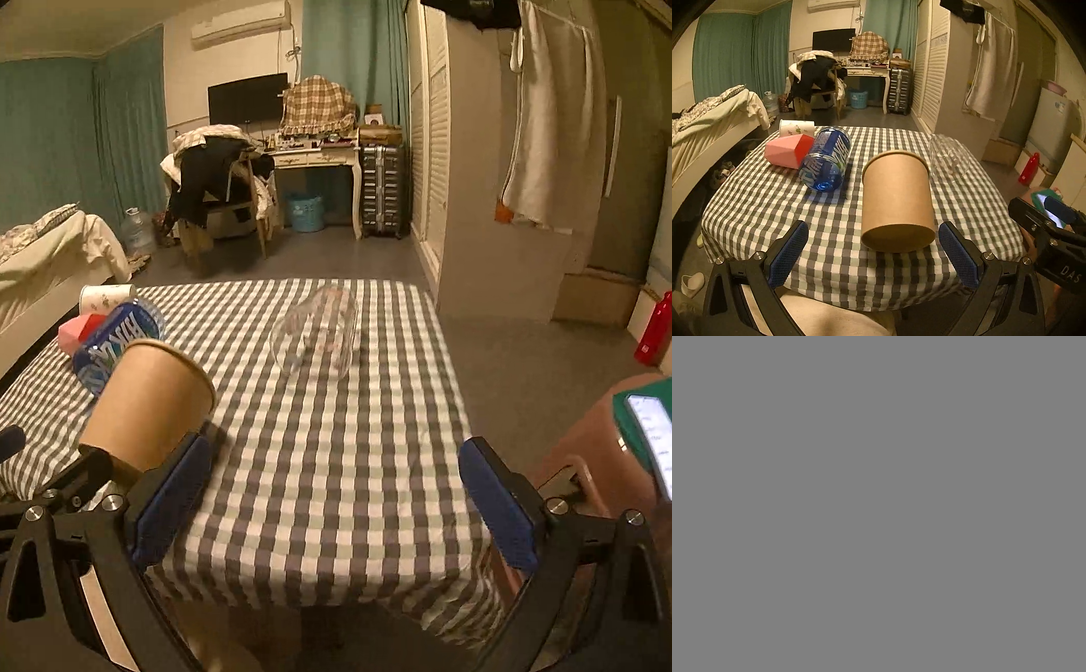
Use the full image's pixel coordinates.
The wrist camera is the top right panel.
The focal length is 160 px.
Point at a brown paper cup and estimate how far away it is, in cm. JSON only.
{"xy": [896, 199], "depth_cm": 13.6}
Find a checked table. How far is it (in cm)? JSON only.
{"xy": [832, 269], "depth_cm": 14.5}
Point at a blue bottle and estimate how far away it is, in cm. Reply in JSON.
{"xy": [827, 160], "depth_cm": 20.1}
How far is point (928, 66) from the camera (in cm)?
146.1
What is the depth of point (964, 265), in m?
0.066
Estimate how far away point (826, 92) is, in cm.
163.2
